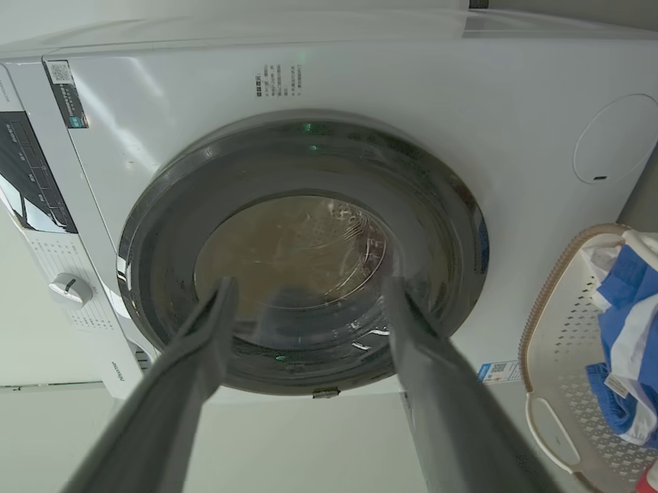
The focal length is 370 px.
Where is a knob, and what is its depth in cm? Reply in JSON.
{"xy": [69, 288], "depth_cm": 51.8}
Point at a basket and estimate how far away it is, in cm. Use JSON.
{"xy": [553, 333], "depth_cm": 54.3}
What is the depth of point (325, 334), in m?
0.651
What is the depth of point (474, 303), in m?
0.523
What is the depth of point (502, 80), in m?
0.385
